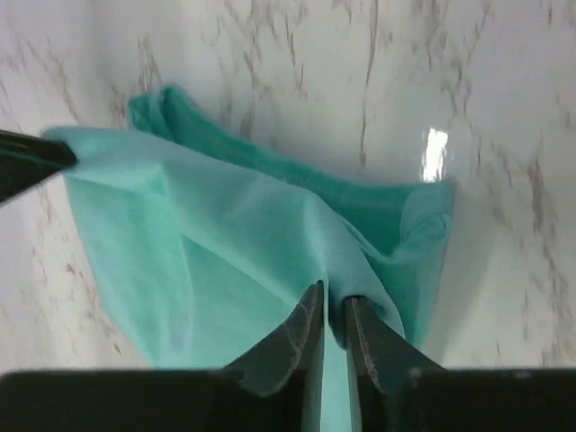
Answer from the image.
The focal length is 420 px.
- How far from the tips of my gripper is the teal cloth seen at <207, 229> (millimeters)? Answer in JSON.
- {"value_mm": 71}
